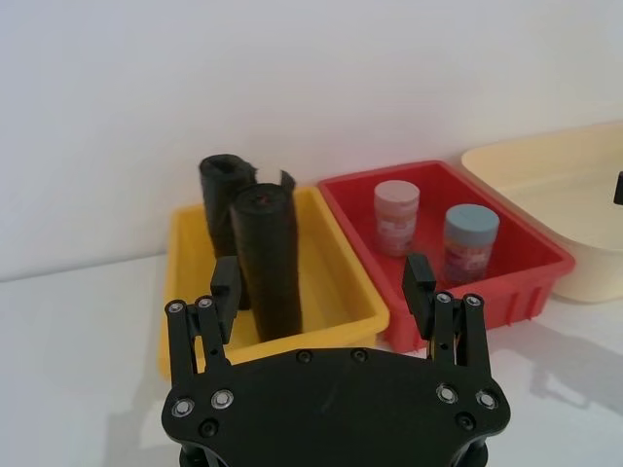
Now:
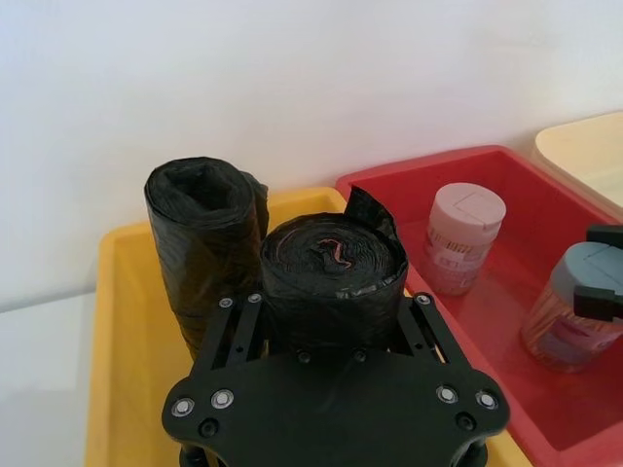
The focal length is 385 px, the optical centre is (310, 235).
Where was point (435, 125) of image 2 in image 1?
[383, 145]
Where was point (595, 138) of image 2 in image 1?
[519, 152]
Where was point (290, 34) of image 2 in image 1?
[277, 94]
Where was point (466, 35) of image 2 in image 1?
[393, 87]
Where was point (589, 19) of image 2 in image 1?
[486, 72]
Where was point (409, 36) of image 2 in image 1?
[352, 90]
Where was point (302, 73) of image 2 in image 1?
[286, 115]
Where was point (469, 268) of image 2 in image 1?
[400, 234]
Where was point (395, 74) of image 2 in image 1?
[347, 113]
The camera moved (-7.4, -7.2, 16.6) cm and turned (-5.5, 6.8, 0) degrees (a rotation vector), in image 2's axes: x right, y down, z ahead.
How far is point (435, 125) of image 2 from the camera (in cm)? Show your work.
Same point in image 1: (383, 145)
Lens distortion: small
Corrected for the turn = (383, 145) rotated by (5.5, -6.8, 0) degrees = (338, 107)
Disparity in x = 338 - 435 = -97 px
Pixels from centre = 338 - 310 = 28 px
Depth = (focal length · move right - pixels from centre · move ahead) / disparity = (385 · (-7.4) - 28 · 16.6) / (-97) = (-2849 - 464.8) / (-97) = -3313.8 / (-97) = 34.2 cm
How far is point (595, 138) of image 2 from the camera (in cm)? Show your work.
Same point in image 1: (519, 152)
Lens distortion: small
Corrected for the turn = (519, 152) rotated by (5.5, -6.8, 0) degrees = (467, 118)
Disparity in x = 467 - 595 = -128 px
Pixels from centre = 467 - 310 = 157 px
Depth = (focal length · move right - pixels from centre · move ahead) / disparity = (385 · (-7.4) - 157 · 16.6) / (-128) = (-2849 - 2606.2) / (-128) = -5455.2 / (-128) = 42.6 cm
